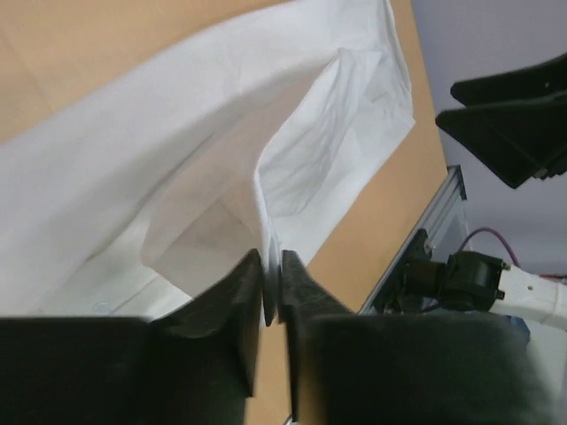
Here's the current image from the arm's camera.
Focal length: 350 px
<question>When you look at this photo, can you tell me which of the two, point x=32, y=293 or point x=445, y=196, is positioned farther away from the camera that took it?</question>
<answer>It's point x=445, y=196.</answer>
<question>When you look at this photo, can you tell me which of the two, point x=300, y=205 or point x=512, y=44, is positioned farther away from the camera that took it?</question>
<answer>It's point x=512, y=44.</answer>
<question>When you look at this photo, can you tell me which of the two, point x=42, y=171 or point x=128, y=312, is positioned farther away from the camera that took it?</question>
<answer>It's point x=42, y=171.</answer>
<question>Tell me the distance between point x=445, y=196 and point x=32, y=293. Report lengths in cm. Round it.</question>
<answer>About 72 cm, straight-line.</answer>
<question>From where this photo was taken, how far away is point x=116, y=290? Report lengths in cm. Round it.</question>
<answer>26 cm from the camera.</answer>
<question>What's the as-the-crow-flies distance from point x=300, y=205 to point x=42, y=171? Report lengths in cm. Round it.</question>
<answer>That's roughly 25 cm.</answer>
